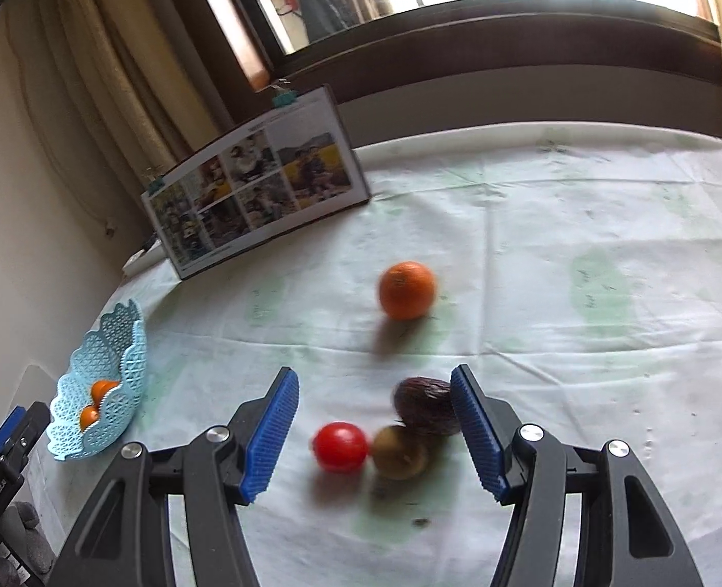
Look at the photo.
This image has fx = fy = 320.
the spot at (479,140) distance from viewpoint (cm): 32
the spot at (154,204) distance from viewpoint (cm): 35
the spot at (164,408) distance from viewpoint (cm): 24
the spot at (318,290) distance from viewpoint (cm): 26
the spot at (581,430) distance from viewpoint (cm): 11
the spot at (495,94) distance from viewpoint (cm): 49
